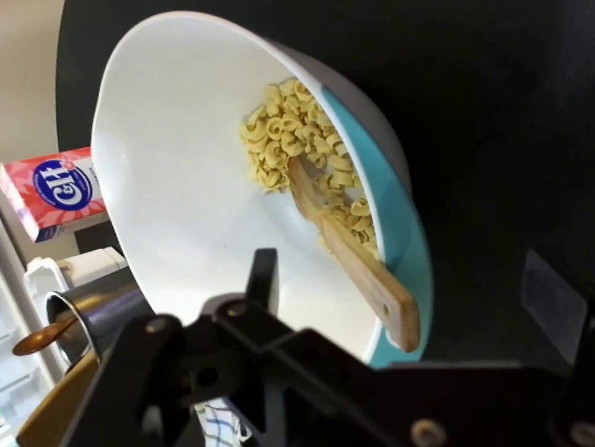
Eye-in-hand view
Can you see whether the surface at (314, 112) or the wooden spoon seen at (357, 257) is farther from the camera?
The surface at (314, 112).
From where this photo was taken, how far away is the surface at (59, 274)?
Approx. 29.0 inches.
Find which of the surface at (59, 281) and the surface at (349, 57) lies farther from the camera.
The surface at (59, 281).
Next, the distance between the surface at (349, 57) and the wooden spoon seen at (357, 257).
Approx. 8.6 inches.
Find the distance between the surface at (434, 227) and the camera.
Approx. 15.2 inches.
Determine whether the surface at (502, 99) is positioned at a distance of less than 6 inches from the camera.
No.
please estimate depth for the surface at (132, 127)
Approx. 16.0 inches.
